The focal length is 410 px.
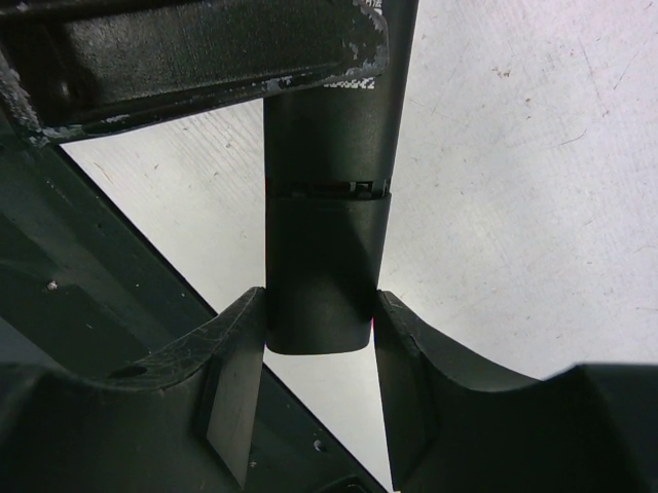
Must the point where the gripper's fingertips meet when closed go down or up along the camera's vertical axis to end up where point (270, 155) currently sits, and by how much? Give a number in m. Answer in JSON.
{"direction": "up", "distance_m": 0.045}

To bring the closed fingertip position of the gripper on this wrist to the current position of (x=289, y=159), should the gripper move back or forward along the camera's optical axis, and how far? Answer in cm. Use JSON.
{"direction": "back", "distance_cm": 3.2}

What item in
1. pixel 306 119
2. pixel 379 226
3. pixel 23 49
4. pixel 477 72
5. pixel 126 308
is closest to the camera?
pixel 23 49

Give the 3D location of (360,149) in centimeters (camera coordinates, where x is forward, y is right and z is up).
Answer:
(11.6, 1.0, 2.7)

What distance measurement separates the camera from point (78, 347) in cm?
32.5

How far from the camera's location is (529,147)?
0.918 ft

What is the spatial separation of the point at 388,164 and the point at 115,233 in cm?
23.9

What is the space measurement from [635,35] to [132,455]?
1.111ft

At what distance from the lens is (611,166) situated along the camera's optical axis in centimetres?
28.8

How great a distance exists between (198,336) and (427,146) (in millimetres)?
224

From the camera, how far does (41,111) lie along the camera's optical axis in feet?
0.26

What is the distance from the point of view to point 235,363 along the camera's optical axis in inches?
3.63

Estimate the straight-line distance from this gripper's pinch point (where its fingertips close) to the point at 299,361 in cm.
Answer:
21.2

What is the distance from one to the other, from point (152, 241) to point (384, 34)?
0.813ft

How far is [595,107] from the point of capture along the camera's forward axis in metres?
0.27

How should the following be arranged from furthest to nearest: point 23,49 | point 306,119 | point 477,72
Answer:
point 477,72, point 306,119, point 23,49

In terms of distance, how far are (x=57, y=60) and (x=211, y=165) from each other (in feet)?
0.63

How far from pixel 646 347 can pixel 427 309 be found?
0.21 meters

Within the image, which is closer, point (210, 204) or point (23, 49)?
point (23, 49)

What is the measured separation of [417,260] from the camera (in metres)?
0.31

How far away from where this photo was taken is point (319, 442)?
15.16 inches

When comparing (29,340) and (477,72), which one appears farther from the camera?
(29,340)

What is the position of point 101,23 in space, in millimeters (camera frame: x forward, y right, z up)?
(83, -47, 46)

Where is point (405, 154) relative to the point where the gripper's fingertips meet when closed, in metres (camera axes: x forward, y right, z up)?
(0.128, 0.057, 0.081)

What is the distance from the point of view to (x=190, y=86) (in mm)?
91

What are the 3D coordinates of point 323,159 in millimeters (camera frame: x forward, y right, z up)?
(117, -1, 25)

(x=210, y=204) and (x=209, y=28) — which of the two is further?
(x=210, y=204)
